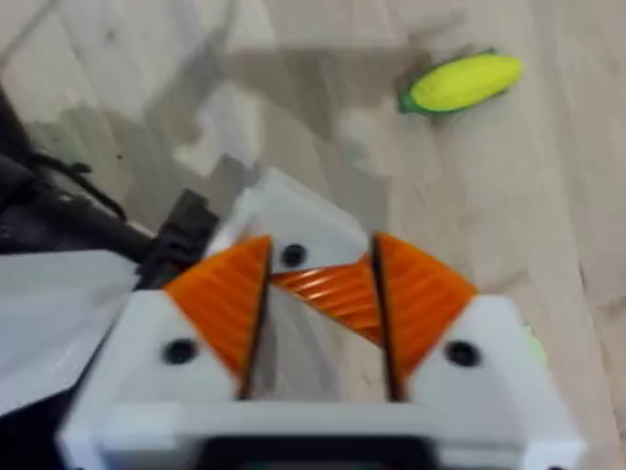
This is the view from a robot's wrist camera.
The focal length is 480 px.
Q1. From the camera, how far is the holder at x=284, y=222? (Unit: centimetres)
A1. 19.4 cm

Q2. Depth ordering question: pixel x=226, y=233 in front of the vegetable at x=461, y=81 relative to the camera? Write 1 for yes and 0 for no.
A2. 1

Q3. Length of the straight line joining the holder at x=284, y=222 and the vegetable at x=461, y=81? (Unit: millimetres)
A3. 209 mm

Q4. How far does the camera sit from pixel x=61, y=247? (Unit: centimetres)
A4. 18.8 cm

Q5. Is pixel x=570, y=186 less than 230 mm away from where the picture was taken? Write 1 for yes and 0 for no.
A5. 0

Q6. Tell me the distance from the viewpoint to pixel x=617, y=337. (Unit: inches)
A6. 17.5 in

